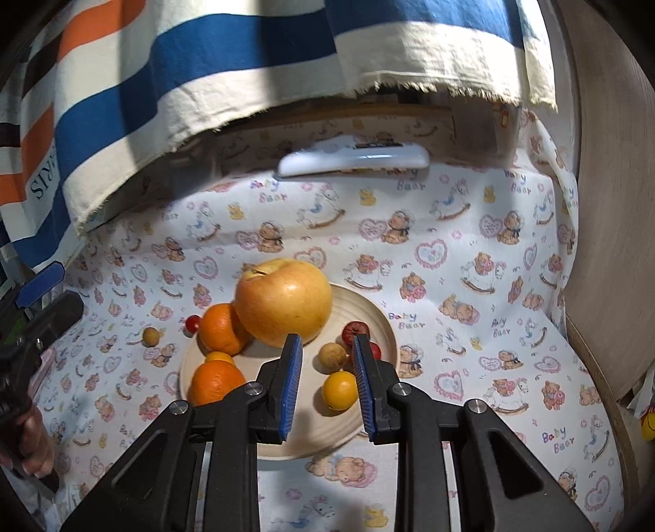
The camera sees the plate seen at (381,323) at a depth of 22.2 centimeters.
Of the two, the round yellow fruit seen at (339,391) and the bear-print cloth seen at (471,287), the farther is the bear-print cloth.
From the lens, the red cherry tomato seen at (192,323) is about 25.4 centimeters away.
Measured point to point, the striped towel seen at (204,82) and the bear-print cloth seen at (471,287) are 31.3 centimeters apart.
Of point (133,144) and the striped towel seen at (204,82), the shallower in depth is the striped towel seen at (204,82).
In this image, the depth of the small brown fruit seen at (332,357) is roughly 19.4 centimeters.
